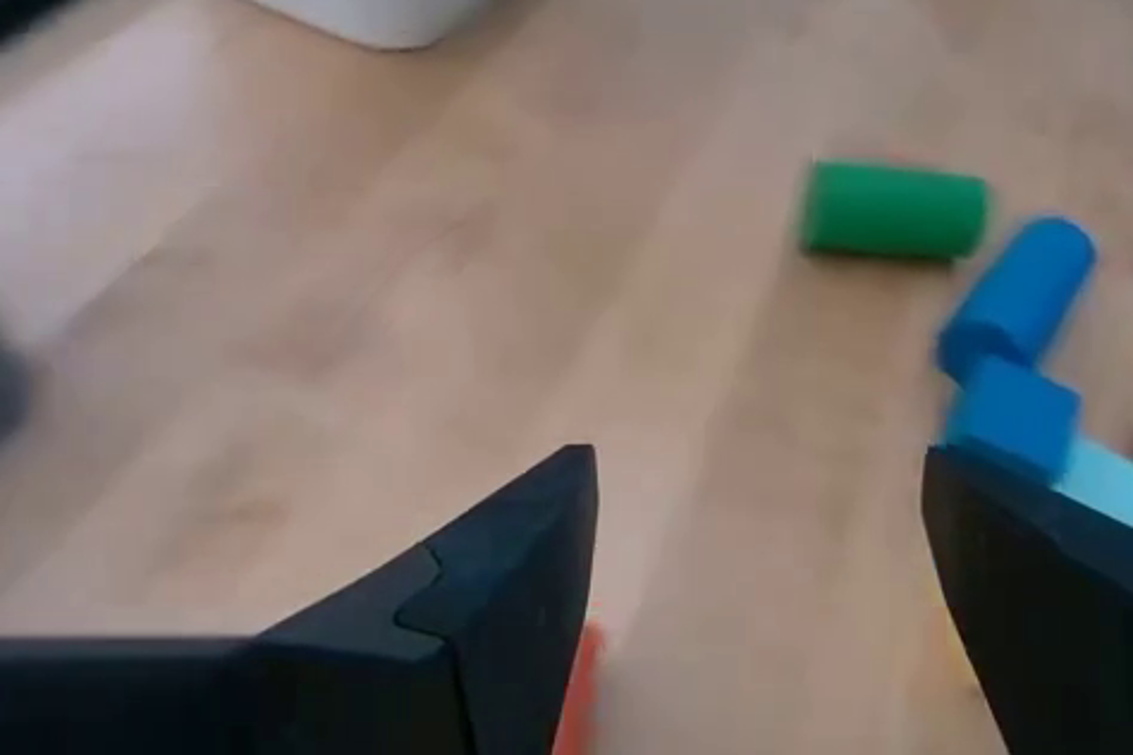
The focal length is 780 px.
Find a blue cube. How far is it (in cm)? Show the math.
Location: (1017, 409)
Edge pixels: (960, 397), (1071, 441)
Size in the image = √((1071 − 960)² + (441 − 397)²) = 119 px
Physical size ≈ 3.2 cm
Depth = focal length × physical size ÷ size in the image = 780 × 3.2 ÷ 119 = 21.0 cm
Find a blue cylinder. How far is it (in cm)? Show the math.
Location: (1009, 314)
Edge pixels: (982, 277), (1056, 331)
Size in the image = √((1056 − 982)² + (331 − 277)²) = 92 px
Physical size ≈ 2.8 cm
Depth = focal length × physical size ÷ size in the image = 780 × 2.8 ÷ 92 = 23.7 cm
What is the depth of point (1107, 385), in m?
0.26
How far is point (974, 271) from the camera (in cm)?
28.2
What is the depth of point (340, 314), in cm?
23.9
